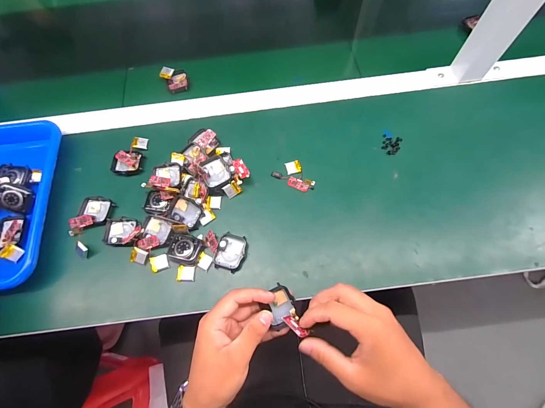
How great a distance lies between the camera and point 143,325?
103.5 centimetres

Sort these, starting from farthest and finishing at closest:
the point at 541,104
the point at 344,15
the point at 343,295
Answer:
the point at 344,15, the point at 541,104, the point at 343,295

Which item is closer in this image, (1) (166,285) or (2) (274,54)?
(1) (166,285)

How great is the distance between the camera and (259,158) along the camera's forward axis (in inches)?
16.85

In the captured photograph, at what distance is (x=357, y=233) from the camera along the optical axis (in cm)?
38.4

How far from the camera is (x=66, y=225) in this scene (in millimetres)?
394

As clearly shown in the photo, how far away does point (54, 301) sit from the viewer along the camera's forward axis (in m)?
0.37

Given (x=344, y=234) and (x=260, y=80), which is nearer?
(x=344, y=234)

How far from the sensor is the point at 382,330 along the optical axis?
0.865 ft

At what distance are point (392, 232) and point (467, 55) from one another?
1.005ft

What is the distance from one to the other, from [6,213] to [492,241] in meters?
0.66

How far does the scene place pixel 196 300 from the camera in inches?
14.15

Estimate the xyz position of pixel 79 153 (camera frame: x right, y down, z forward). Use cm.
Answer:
(-29.7, -7.9, 43.9)

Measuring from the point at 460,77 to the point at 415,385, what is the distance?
452 mm

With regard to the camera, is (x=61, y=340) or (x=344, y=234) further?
(x=61, y=340)

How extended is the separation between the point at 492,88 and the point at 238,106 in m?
0.40

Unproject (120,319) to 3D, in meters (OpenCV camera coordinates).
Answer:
(-0.189, 0.143, 0.353)

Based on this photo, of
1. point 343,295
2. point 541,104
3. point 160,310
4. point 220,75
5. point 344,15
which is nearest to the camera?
point 343,295

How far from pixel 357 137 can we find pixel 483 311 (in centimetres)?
89.1

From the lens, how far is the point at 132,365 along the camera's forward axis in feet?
2.91

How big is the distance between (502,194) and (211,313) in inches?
16.30

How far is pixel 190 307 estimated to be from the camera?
35.7cm

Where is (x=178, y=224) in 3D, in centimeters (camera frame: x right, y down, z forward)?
(-12.4, 2.8, 37.7)
